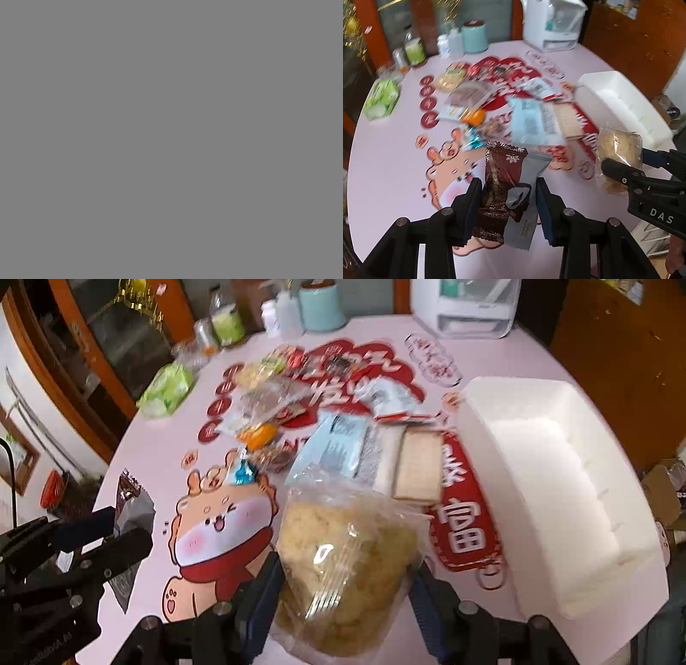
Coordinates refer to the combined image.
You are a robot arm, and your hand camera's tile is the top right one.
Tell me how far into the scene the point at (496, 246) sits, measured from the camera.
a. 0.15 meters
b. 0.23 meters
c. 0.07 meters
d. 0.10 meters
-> b. 0.23 meters
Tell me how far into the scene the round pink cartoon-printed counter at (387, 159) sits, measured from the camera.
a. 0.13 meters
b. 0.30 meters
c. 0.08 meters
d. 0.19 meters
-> b. 0.30 meters
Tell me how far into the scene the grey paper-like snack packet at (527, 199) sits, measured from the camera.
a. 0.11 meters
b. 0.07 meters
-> a. 0.11 meters
